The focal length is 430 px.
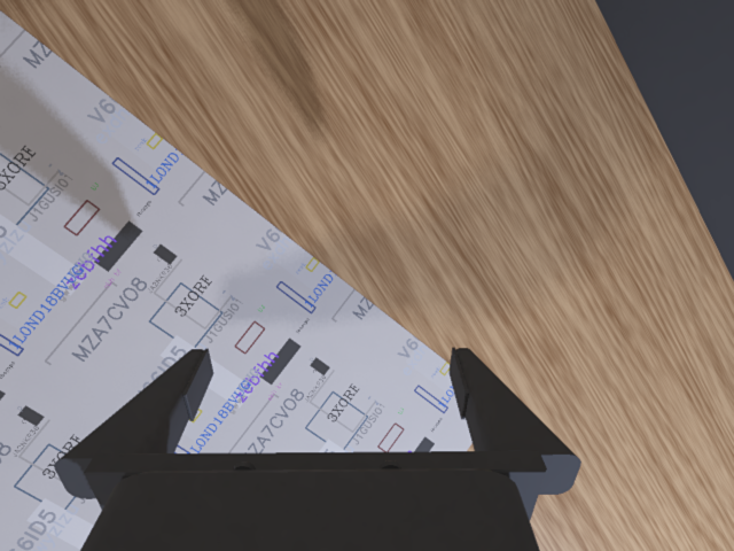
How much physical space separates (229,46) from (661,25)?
0.42 metres

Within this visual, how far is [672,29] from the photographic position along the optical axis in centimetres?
39.2

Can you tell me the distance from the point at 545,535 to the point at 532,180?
0.17 m

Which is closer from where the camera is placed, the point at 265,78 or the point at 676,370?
the point at 265,78

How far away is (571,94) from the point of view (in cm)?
20.6

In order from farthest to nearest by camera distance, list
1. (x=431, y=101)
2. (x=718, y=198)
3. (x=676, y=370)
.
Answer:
(x=718, y=198) > (x=676, y=370) > (x=431, y=101)

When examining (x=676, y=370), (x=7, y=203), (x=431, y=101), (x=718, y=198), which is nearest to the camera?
(x=7, y=203)

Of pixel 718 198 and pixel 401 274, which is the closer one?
pixel 401 274

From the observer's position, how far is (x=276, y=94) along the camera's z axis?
0.18 m

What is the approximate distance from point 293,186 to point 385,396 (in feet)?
0.33

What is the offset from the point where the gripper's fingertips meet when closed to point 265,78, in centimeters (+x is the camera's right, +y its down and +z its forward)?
(-2.9, -10.9, 2.5)

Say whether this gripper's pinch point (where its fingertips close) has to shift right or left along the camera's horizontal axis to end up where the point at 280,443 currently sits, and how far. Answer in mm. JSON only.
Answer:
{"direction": "left", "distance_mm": 24}

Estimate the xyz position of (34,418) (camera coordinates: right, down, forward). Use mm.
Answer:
(-125, 54, 162)

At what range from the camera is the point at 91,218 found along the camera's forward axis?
16.3 centimetres

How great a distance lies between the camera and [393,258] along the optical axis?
190 mm

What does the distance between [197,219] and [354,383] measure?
9.5 centimetres

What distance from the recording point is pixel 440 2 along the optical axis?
18.9 centimetres

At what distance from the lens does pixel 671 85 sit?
42.2 centimetres

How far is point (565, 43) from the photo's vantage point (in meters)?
0.20

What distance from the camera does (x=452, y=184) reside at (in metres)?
0.20

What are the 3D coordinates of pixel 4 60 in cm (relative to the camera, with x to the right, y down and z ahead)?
(-13.1, -7.7, 15.5)

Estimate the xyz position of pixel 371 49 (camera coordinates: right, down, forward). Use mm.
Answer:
(2, -96, 184)

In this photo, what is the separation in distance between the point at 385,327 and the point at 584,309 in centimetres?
10.2

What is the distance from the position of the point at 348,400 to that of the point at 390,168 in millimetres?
103

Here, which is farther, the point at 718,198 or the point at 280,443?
the point at 718,198

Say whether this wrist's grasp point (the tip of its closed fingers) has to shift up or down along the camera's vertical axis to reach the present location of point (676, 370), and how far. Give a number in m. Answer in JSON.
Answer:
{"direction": "down", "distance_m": 0.020}

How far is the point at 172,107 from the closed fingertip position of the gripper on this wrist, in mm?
116
